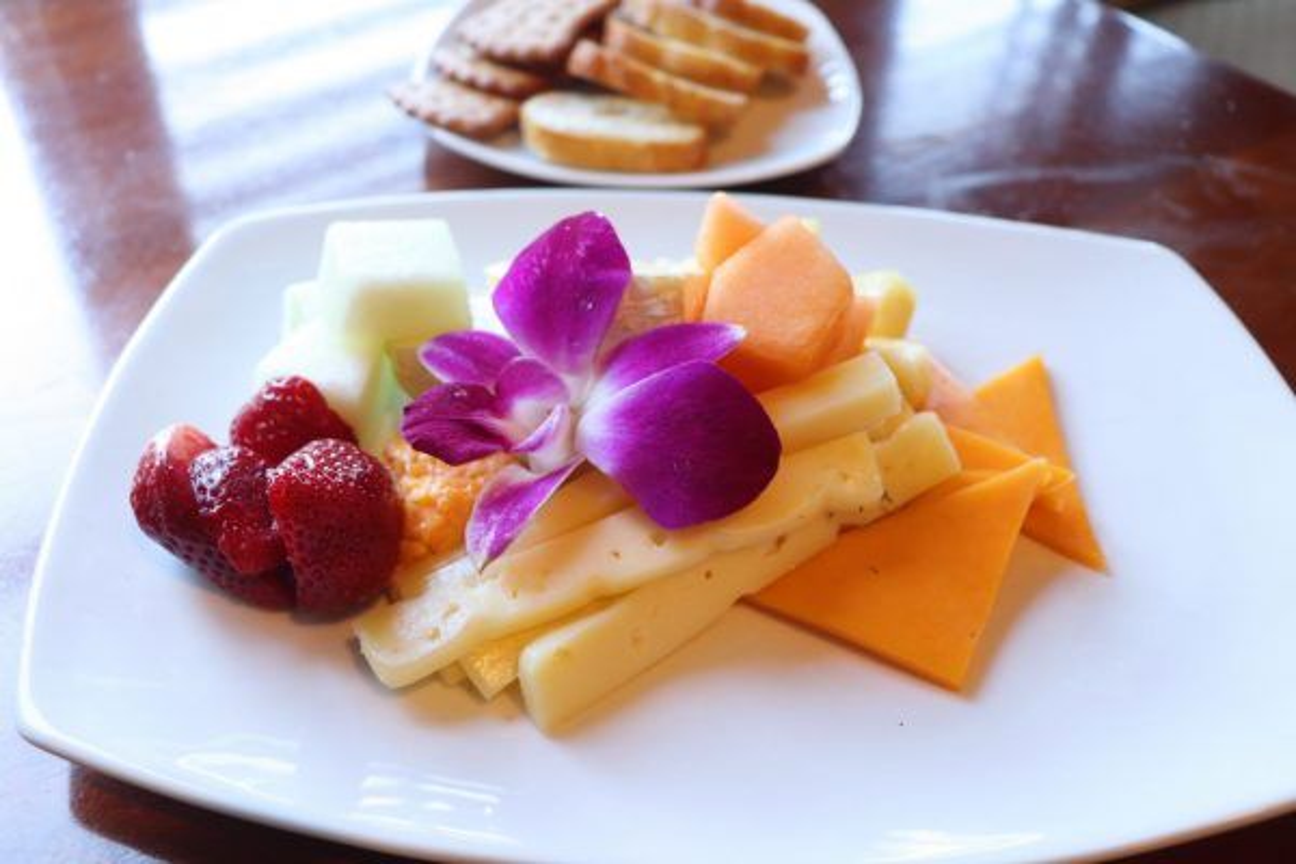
how long is the thing, the bread slice at pixel (x=610, y=132)
I need it in cm. Digits only.
=> 4.7
